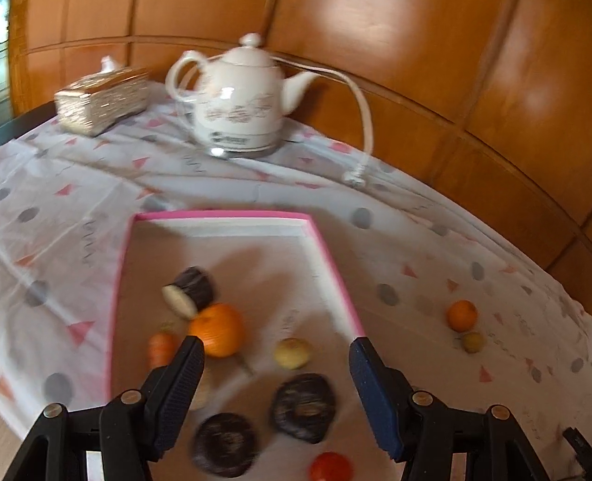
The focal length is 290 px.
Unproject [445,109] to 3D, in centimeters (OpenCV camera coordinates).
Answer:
(26.6, -23.5, 41.4)

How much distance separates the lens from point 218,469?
122 millimetres

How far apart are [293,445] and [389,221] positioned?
306 millimetres

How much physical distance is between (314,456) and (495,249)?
19.29 inches

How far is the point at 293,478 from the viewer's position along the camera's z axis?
0.471 feet

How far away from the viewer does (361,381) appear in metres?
0.097

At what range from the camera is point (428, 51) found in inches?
14.34

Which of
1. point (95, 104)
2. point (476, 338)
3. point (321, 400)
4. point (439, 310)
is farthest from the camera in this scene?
point (95, 104)

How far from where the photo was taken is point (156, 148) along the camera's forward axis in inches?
15.18

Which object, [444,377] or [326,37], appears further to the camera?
[326,37]

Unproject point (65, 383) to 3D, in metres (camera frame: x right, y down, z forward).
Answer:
(-0.172, 0.104, 0.140)

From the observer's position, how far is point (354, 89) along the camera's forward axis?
1.307 feet

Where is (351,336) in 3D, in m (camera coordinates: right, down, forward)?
(0.047, 0.080, 0.226)

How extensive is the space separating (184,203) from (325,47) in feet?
1.215

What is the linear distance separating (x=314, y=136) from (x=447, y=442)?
1.688 feet

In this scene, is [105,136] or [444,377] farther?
[105,136]

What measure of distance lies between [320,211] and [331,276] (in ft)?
0.420

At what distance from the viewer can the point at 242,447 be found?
0.445 ft

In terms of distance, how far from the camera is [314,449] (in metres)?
0.164

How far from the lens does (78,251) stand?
230mm

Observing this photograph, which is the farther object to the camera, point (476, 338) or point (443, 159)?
point (443, 159)

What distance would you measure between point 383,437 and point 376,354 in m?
0.035

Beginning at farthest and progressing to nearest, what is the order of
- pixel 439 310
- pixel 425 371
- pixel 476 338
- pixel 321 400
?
1. pixel 439 310
2. pixel 476 338
3. pixel 425 371
4. pixel 321 400
